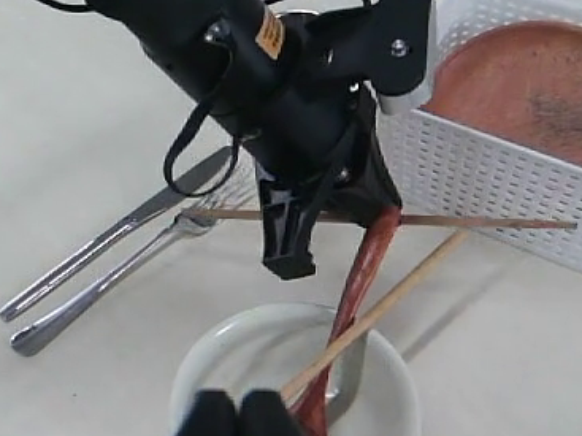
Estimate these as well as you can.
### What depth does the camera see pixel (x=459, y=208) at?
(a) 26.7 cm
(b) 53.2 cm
b

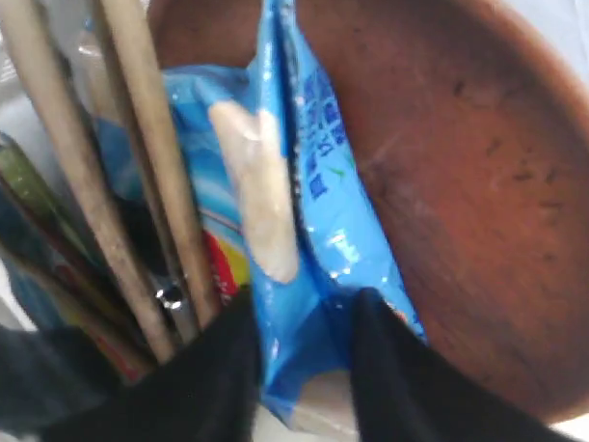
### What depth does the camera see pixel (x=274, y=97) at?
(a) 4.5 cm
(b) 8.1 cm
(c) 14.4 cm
b

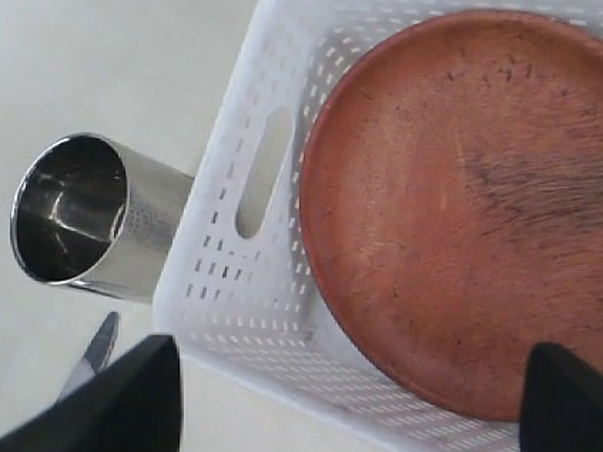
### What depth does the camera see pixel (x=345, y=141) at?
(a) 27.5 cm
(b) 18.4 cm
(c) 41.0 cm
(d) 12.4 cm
a

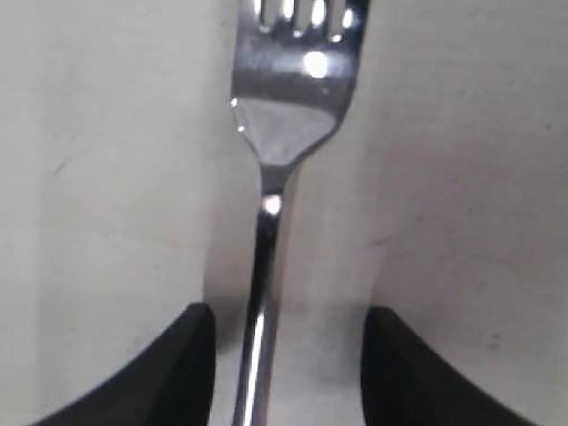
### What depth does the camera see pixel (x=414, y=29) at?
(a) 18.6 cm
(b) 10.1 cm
b

